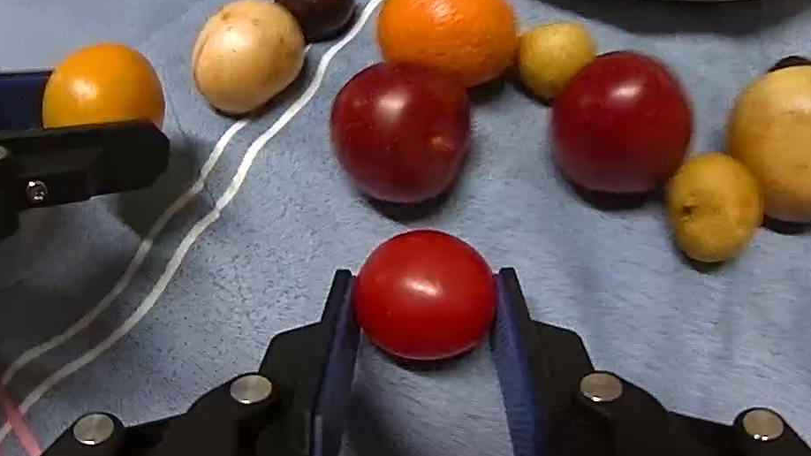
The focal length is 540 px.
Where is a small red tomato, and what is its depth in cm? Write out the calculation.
Position in the image: (426, 294)
Opposite edges: (354, 302), (495, 291)
Span in pixels = √((495 - 354)² + (302 - 291)²) = 141 px
True span ≈ 2.9 cm
Distance from the camera = focal length · true span / span in pixels = 540 · 2.9 / 141 = 11.1 cm
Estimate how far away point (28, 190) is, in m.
0.10
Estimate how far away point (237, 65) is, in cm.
16.7
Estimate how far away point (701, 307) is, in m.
0.13
